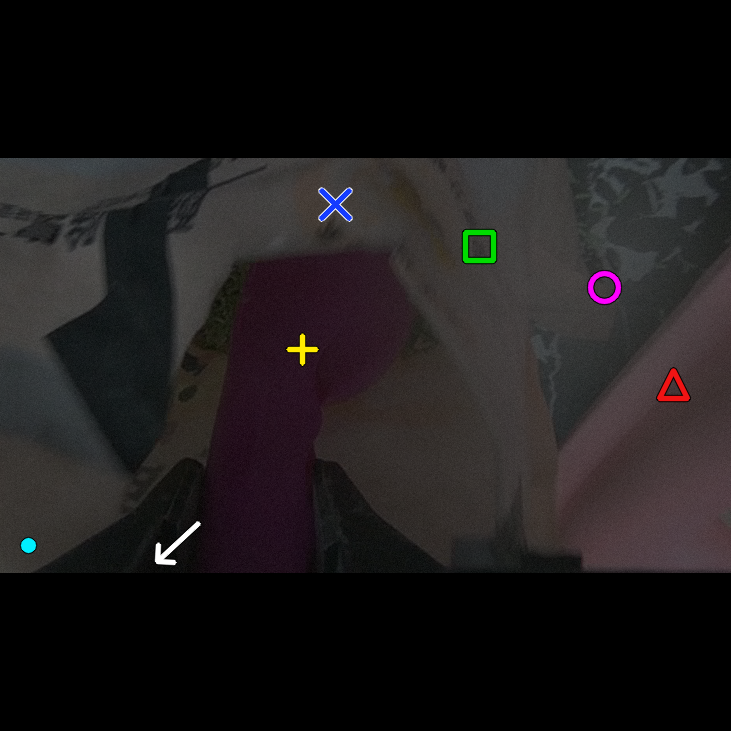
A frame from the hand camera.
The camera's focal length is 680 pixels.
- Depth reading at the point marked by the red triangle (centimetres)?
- 20.3 cm
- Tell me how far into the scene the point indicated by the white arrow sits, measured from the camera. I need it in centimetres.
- 8.7 cm
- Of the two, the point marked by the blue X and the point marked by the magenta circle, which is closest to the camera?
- the point marked by the blue X
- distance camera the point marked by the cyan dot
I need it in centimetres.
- 11.2 cm
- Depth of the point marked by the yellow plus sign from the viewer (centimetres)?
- 14.3 cm
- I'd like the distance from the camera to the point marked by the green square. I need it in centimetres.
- 14.8 cm
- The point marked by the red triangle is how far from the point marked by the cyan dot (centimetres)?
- 17.4 cm
